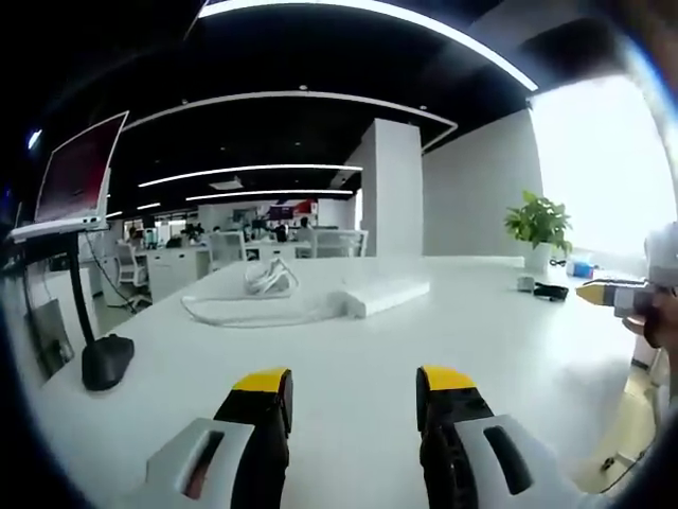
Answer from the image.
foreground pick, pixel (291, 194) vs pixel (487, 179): Pixel (487, 179)
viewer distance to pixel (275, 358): 202 mm
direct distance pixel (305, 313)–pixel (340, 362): 128 mm
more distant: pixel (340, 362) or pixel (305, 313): Pixel (305, 313)
